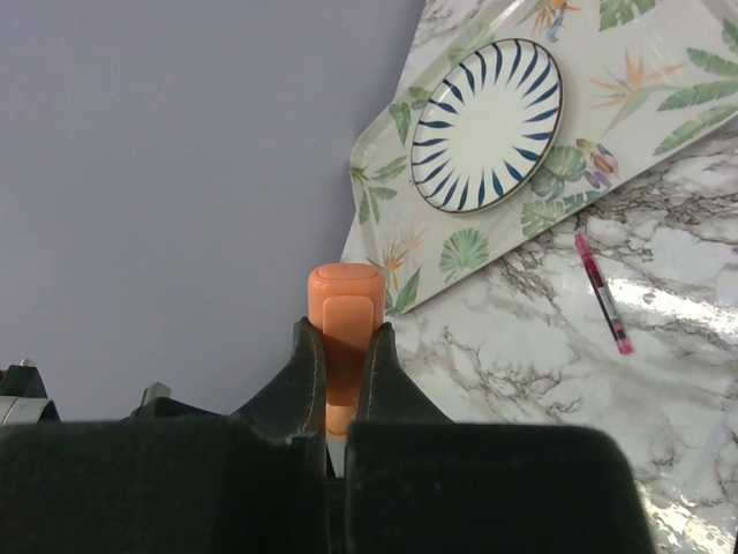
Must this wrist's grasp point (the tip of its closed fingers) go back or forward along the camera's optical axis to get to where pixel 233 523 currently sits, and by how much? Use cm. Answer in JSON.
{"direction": "back", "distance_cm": 11.5}

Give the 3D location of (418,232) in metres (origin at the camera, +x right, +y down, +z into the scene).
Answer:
(0.059, -0.060, 0.581)

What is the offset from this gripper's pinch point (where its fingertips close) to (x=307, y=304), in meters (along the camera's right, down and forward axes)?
(-0.099, 0.020, 0.588)

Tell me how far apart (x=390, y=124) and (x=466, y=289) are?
29.9cm

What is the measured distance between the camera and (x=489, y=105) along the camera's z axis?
51.8 cm

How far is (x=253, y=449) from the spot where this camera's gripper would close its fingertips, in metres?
0.110

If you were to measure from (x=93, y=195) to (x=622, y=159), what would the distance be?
0.563 meters

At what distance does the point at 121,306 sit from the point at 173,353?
9.9 cm

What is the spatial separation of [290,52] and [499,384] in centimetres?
50.2

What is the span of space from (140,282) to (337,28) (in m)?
0.441

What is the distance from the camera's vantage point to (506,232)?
18.85 inches

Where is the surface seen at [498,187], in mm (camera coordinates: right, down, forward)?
(136, -98, 484)

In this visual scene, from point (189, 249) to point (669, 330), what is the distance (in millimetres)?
547

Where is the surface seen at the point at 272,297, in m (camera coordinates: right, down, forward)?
(-0.153, 0.027, 0.699)

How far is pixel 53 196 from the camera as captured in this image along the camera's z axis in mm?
502

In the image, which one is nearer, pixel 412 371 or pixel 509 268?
pixel 509 268

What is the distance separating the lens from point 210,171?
59.3 cm

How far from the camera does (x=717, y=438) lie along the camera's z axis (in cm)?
31.8

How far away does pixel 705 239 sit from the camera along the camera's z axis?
0.347 metres

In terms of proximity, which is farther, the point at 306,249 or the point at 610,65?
the point at 306,249

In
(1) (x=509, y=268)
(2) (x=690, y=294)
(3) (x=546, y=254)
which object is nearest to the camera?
(2) (x=690, y=294)

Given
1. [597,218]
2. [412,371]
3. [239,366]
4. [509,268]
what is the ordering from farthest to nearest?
[239,366] > [412,371] > [509,268] > [597,218]

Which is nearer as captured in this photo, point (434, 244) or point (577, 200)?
point (577, 200)

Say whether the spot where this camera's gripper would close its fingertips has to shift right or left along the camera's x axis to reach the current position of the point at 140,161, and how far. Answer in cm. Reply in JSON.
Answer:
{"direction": "left", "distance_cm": 27.4}

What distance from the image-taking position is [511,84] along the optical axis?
19.59 inches

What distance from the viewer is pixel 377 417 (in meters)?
0.077

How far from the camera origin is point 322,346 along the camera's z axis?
0.429ft
